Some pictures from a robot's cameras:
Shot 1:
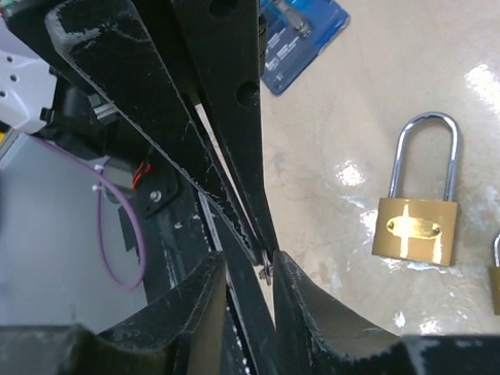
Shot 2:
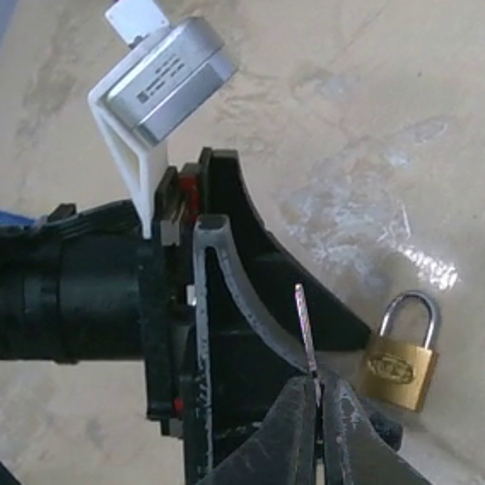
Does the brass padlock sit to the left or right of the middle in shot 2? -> right
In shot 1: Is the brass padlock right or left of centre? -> right
